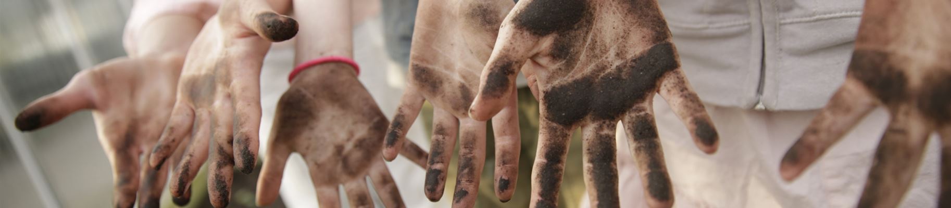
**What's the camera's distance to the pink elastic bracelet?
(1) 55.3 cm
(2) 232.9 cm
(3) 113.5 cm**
(1) 55.3 cm

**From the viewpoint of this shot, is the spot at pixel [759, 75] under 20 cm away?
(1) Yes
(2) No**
(2) No

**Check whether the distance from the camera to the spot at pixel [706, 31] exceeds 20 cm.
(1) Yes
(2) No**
(1) Yes

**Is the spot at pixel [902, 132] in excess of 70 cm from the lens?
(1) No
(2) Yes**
(1) No

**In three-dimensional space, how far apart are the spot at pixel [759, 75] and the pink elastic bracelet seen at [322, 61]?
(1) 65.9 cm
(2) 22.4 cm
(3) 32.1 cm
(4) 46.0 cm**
(3) 32.1 cm

